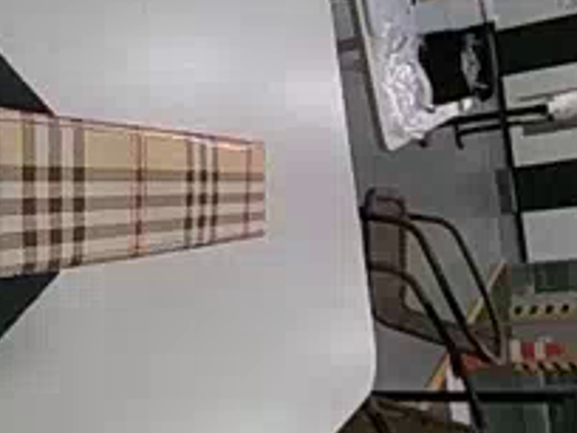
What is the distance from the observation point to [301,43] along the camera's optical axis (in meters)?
0.533

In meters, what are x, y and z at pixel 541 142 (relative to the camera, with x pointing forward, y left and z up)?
(9.672, -4.061, 1.185)

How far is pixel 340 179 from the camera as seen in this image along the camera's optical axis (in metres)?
0.577

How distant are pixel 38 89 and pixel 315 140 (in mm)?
293

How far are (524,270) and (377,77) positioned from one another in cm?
974.3

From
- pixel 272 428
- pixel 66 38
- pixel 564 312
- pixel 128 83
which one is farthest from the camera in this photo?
pixel 564 312

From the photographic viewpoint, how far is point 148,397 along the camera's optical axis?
1.060 ft

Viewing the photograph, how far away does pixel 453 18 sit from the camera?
1407 millimetres

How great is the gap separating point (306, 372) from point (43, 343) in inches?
9.96

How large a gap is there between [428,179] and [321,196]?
468.5cm

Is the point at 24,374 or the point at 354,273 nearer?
the point at 24,374

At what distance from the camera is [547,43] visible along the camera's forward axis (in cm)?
940.9

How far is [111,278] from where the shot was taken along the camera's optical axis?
1.008 feet

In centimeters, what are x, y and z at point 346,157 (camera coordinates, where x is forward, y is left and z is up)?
(59.5, -5.7, 5.8)

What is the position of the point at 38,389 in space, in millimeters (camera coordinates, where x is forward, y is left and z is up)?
(264, 105, -72)

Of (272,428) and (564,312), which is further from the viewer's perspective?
(564,312)

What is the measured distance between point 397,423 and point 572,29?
30.751 feet

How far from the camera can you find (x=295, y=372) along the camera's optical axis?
464mm

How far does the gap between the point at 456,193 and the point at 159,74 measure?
596.9cm

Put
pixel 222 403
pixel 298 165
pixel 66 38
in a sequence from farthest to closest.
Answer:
pixel 298 165, pixel 222 403, pixel 66 38

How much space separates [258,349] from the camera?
1.391 ft

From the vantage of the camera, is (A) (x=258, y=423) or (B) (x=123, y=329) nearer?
(B) (x=123, y=329)

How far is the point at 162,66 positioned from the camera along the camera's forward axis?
1.171ft
